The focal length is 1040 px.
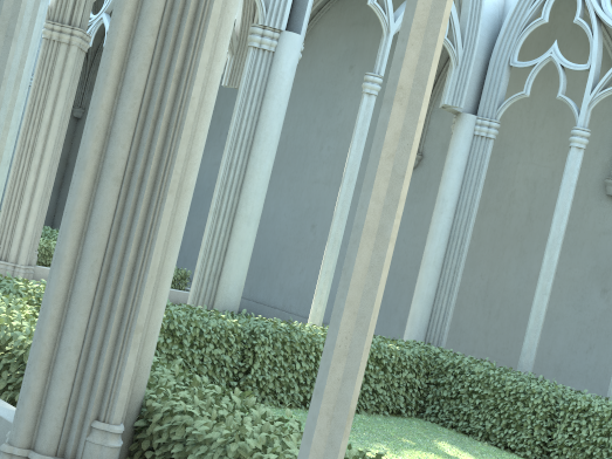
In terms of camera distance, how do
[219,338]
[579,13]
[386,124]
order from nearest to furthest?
1. [386,124]
2. [219,338]
3. [579,13]

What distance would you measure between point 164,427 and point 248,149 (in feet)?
21.7

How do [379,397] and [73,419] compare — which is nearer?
[73,419]

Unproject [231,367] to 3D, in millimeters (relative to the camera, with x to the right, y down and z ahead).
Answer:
(-763, 1400, 10560)

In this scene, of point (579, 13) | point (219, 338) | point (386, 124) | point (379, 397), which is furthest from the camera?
point (579, 13)

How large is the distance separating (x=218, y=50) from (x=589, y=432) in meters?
7.72

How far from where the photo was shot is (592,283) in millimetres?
17333

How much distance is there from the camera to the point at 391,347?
12.3 m

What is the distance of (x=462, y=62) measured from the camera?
13.8m

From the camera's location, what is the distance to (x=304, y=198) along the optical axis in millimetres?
22506

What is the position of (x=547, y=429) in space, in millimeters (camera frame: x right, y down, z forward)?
(2719, 2251, 11754)

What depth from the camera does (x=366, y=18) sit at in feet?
72.7

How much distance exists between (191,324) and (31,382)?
5.21 meters

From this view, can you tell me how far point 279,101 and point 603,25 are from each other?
321 inches

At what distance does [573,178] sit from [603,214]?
4.60 meters

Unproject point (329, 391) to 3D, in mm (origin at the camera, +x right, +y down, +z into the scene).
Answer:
(88, 608, 3897)

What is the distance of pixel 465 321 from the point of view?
1900 centimetres

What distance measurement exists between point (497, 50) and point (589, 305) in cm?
527

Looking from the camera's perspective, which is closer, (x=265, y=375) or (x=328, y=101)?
(x=265, y=375)

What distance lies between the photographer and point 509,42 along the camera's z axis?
14127 millimetres

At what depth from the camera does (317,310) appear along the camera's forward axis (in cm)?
1278

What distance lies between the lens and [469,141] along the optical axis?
1414 cm

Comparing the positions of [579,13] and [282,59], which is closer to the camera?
[282,59]
